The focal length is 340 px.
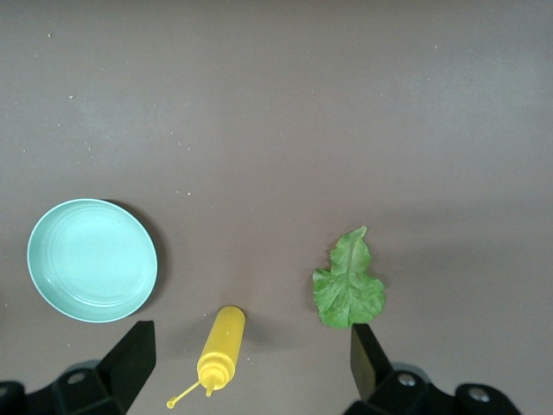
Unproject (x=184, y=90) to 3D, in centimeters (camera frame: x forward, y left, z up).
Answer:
(49.3, 13.9, 17.6)

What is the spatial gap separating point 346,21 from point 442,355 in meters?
0.559

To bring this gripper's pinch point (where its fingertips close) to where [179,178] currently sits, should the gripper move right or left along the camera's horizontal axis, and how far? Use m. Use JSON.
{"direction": "left", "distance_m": 0.142}

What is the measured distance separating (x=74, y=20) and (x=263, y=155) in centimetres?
33.1

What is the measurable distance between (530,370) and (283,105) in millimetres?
611

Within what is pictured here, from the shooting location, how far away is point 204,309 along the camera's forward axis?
0.550 metres

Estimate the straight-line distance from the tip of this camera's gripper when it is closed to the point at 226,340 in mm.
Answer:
314

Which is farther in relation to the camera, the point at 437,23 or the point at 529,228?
the point at 529,228

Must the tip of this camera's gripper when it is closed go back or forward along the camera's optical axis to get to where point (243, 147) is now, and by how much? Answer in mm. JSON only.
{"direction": "forward", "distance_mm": 343}

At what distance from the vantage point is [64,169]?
0.512 meters

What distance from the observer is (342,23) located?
47.9 centimetres

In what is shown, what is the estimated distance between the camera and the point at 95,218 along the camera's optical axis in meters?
0.517

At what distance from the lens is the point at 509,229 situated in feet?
1.737

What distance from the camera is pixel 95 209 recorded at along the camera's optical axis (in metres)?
0.512

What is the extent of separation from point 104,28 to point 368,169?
1.444 ft

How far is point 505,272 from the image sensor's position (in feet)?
1.777

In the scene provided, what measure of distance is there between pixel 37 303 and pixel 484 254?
73.7 cm

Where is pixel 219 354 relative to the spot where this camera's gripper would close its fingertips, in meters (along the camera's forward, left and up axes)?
(0.254, 0.063, -0.122)

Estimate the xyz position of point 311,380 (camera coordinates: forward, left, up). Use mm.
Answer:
(574, -57, -296)

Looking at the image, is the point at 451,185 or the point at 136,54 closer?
the point at 136,54

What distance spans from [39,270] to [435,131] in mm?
648

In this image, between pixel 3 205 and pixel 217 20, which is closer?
pixel 217 20

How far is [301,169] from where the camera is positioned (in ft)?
1.684

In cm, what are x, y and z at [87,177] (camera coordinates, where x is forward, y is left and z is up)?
(51.4, 29.6, 4.8)

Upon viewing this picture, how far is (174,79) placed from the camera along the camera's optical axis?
49.0 cm
